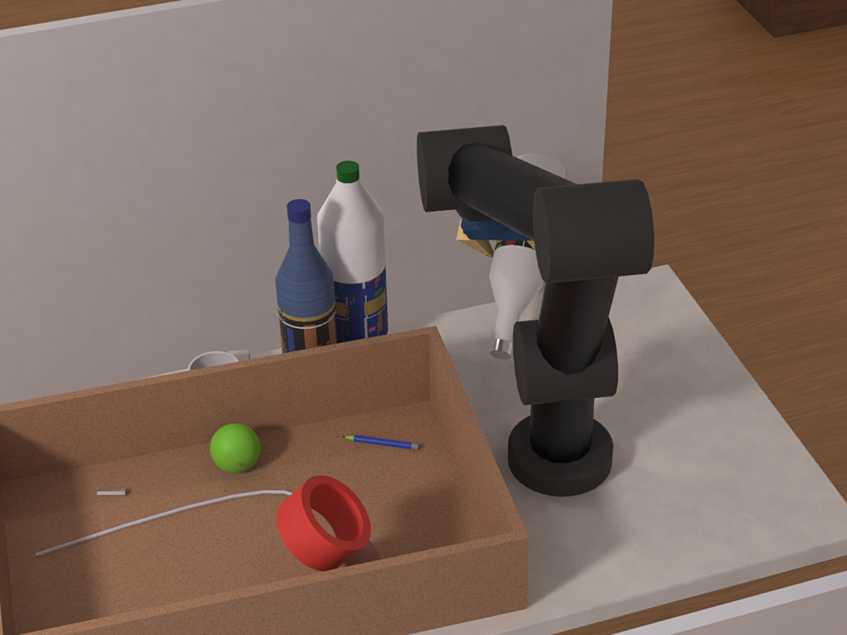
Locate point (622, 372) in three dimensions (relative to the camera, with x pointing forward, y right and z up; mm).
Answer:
(2271, 274, -76)

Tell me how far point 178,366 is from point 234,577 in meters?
0.72

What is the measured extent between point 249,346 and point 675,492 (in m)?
0.85

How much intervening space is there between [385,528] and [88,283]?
28.23 inches

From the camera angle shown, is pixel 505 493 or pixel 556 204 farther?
pixel 505 493

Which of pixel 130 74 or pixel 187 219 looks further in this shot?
pixel 187 219

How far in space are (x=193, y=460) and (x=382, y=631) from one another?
396 mm

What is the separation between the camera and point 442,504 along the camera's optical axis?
2073 mm

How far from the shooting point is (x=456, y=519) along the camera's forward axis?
2.05 metres

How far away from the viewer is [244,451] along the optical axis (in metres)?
2.09

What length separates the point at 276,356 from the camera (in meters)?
2.12

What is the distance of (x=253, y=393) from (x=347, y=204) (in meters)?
0.27

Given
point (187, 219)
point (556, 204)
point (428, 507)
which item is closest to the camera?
point (556, 204)

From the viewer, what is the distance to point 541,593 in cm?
195.8

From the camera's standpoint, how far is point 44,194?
2.38 metres

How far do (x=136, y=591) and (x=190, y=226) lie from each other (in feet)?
2.30

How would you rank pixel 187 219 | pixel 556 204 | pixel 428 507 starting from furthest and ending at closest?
pixel 187 219 → pixel 428 507 → pixel 556 204

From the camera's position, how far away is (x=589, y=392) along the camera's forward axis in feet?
6.56

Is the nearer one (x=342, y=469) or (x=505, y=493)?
(x=505, y=493)

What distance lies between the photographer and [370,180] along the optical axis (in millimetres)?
2545

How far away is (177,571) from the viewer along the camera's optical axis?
199.2cm

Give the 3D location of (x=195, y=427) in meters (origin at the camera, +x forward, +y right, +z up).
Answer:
(2.149, -0.298, -0.144)

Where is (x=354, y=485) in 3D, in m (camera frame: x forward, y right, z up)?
(2.103, -0.088, -0.214)
